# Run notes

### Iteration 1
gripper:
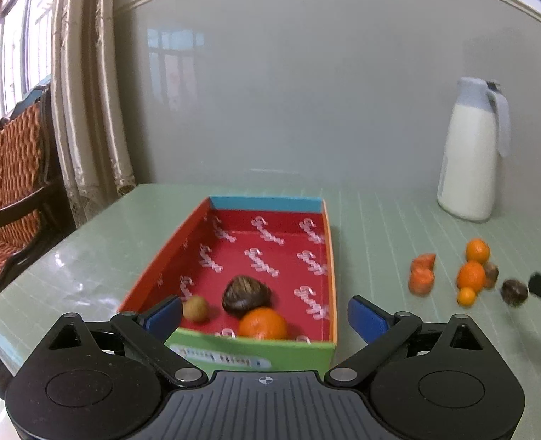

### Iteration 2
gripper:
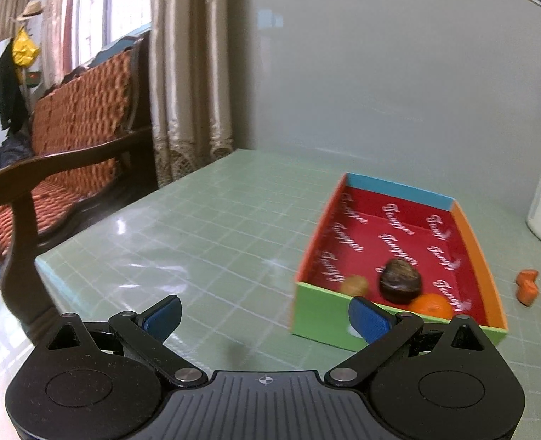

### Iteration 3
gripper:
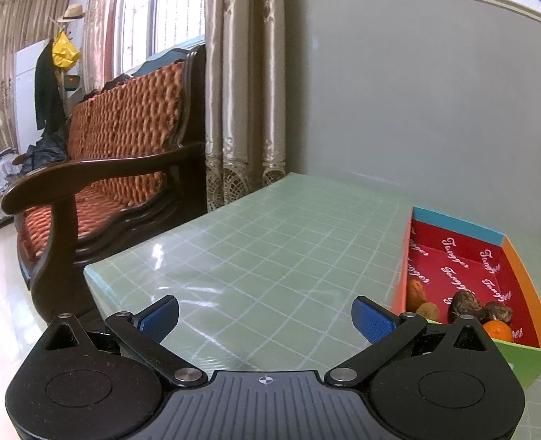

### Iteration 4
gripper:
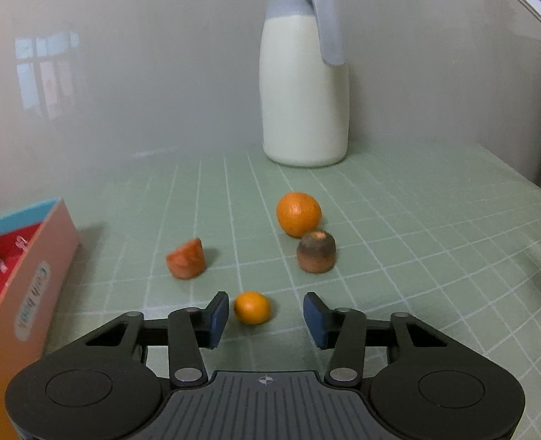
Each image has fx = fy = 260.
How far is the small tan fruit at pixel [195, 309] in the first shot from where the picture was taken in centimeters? Approx. 22.2 cm.
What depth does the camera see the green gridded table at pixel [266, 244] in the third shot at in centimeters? Approx. 34.2 cm.
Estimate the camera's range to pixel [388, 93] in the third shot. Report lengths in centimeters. Approx. 50.9 cm.
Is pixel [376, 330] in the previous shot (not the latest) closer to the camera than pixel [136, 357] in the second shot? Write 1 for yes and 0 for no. 0
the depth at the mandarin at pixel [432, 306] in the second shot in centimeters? Approx. 16.5 cm.
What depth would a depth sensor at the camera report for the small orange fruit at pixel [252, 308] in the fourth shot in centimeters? Approx. 14.8 cm.
